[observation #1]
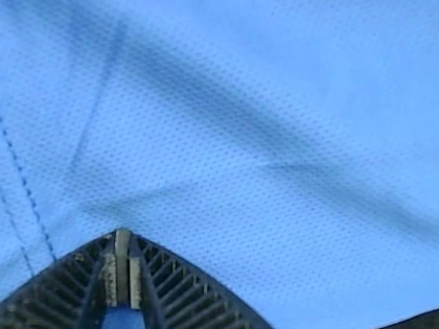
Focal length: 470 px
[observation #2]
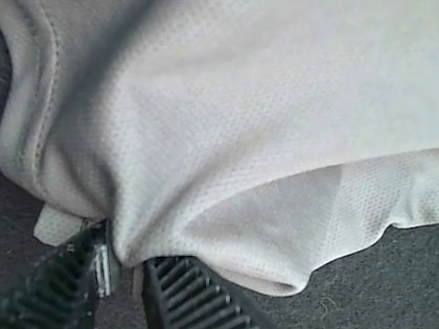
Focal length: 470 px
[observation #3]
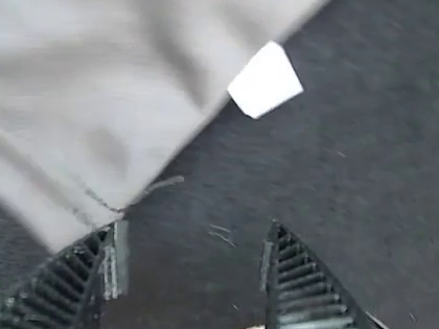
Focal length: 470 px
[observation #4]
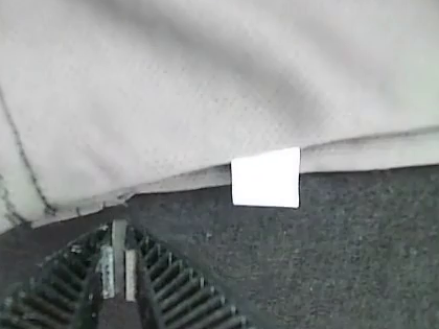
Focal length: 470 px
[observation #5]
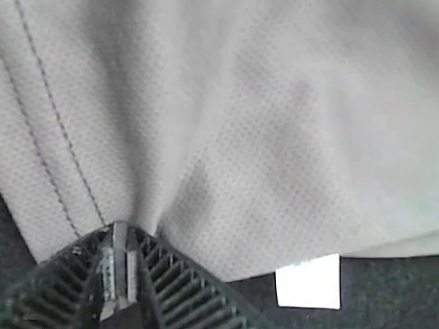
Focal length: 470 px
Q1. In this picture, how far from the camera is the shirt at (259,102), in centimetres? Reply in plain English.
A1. Somewhere near 16.1 cm.

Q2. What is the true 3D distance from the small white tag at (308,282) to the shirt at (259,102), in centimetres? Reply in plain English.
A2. Just about 7.7 cm.

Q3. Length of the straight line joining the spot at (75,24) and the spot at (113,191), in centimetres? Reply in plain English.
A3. Best guess: 5.4 cm.

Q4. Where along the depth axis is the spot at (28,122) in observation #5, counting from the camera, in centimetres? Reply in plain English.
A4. 14.2 cm.

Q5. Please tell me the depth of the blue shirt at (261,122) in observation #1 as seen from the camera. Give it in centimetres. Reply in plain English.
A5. The blue shirt at (261,122) in observation #1 sits about 13.2 cm away.

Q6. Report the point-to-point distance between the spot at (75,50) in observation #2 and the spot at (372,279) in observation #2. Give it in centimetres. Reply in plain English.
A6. I'd say 18.9 cm.

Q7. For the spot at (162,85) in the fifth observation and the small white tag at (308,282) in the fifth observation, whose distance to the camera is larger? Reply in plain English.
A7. That would be the small white tag at (308,282) in the fifth observation.

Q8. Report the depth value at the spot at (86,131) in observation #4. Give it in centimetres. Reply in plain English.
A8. That's 13.5 cm.

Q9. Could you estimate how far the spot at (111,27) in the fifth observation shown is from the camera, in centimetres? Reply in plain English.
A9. I'd say 14.2 cm.

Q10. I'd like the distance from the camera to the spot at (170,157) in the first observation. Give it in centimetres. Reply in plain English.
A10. It's about 12.9 cm away.

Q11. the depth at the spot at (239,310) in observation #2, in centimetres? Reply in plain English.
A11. 9.6 cm.

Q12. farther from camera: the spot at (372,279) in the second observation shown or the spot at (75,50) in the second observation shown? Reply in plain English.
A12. I'd go with the spot at (372,279) in the second observation shown.

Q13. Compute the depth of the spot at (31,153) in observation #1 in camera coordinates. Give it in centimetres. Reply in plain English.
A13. The camera is 12.2 cm from the spot at (31,153) in observation #1.

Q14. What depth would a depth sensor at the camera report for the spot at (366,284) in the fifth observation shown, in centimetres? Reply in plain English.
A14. 19.4 cm or so.

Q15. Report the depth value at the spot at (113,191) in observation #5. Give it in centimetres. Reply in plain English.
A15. The camera is 15.2 cm from the spot at (113,191) in observation #5.

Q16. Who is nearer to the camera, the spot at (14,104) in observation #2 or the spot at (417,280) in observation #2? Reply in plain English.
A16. The spot at (14,104) in observation #2 is closer.

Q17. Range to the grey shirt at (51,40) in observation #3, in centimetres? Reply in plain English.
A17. 14.7 cm from the camera.

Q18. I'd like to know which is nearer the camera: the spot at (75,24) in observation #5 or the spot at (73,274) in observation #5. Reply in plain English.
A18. The spot at (73,274) in observation #5, I think.

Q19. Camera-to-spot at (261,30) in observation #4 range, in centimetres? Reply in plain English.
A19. Looks like 14.0 cm.

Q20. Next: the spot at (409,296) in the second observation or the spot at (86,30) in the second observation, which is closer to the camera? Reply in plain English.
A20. The spot at (86,30) in the second observation is closest.

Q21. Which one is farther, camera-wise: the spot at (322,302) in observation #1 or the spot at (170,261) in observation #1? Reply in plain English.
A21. The spot at (322,302) in observation #1 sits farther back.

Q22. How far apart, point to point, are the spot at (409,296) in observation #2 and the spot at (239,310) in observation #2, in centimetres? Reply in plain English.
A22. Just about 19.0 cm.

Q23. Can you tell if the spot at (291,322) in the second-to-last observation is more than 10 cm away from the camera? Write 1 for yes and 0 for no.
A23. 1

